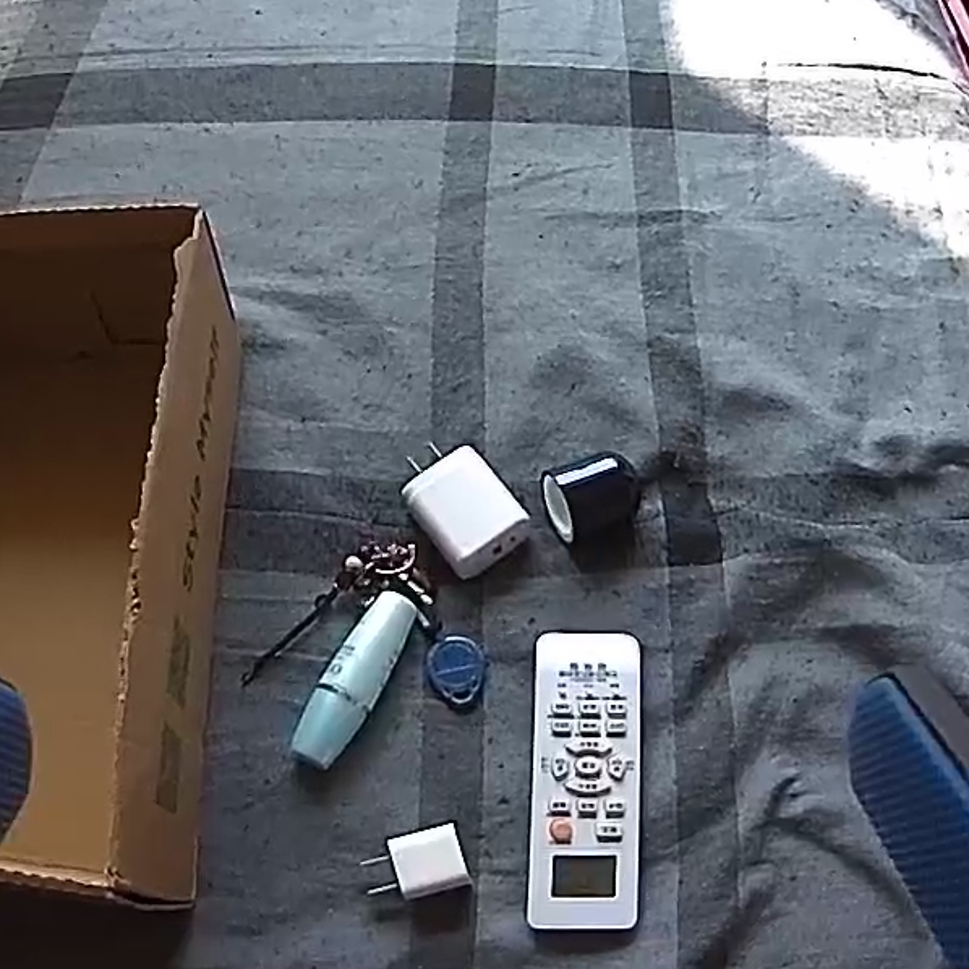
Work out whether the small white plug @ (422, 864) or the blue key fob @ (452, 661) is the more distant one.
The blue key fob is further away.

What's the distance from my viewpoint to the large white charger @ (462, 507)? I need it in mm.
Its depth is about 471mm.

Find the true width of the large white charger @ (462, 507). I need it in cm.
4.6cm, roughly.

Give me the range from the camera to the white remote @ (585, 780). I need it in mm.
Its depth is about 411mm.

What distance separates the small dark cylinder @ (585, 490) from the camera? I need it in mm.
It's roughly 465mm from the lens.

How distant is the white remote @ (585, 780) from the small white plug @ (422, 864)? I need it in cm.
Best guess: 8.0cm.

